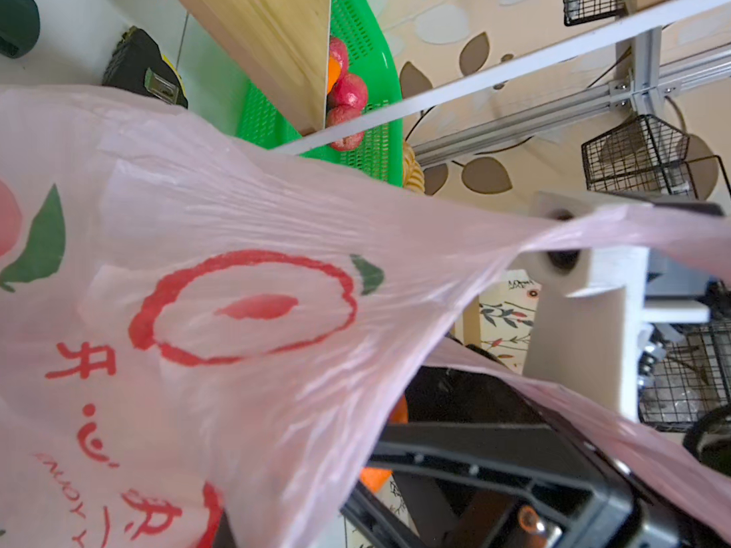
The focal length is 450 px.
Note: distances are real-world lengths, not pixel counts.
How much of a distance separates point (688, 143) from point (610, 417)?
0.71 m

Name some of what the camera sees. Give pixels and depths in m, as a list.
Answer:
- black tape measure [141,61]: 0.313 m

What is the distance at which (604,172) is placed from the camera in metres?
0.82

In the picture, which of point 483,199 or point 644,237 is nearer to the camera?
point 644,237

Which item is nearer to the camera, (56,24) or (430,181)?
(56,24)

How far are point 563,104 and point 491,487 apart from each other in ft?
2.85

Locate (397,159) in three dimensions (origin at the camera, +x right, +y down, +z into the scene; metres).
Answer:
(0.038, -0.152, 0.647)

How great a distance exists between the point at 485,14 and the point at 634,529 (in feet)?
2.29

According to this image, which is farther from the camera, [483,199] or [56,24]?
[483,199]

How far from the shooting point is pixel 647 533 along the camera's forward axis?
13.9 centimetres

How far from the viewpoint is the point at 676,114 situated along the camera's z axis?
82.8 centimetres

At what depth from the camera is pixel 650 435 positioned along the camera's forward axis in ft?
0.56

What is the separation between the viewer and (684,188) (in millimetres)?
762

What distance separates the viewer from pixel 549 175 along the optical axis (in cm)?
88.6

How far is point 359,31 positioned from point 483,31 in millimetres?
200

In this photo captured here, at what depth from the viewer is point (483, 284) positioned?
4.71 inches

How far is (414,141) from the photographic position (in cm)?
96.1

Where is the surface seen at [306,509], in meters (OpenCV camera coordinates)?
(-0.011, 0.038, 0.079)
